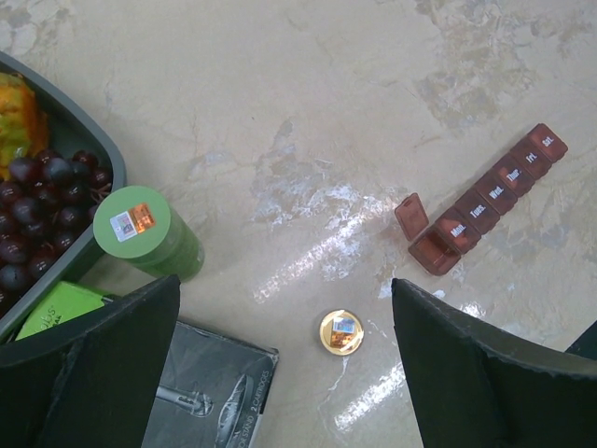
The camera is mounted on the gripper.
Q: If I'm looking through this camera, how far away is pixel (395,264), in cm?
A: 34.1 centimetres
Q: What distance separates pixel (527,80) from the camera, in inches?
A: 16.3 inches
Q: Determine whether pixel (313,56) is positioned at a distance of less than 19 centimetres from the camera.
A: Nope
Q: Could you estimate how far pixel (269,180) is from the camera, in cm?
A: 36.0 centimetres
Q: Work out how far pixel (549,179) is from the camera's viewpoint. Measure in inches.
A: 14.9 inches
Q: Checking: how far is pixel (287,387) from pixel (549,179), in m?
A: 0.337 metres
